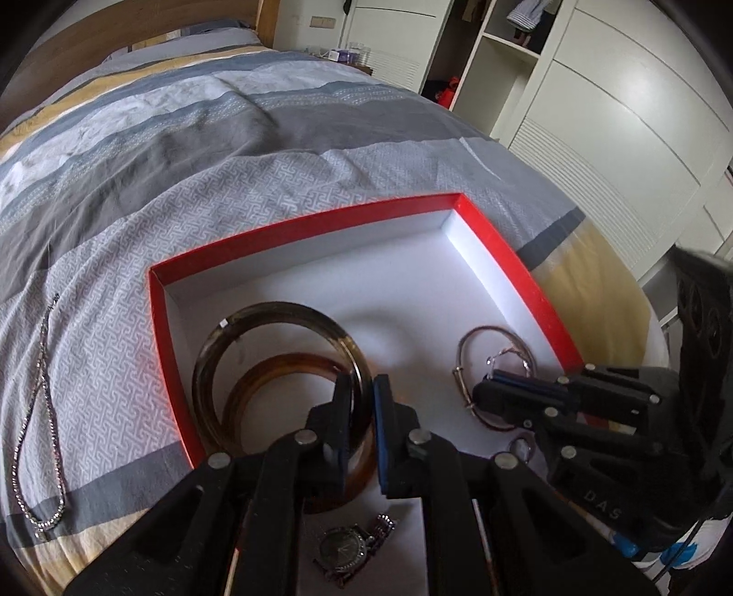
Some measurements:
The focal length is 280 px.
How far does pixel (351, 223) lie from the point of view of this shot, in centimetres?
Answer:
15.9 centimetres
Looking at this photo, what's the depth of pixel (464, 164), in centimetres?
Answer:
29.2 centimetres
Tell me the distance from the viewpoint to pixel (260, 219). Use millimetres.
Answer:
176 millimetres
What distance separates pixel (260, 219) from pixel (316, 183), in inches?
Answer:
2.3 inches
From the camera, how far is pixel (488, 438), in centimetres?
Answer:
14.1 centimetres
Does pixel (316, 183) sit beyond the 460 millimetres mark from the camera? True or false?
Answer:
false
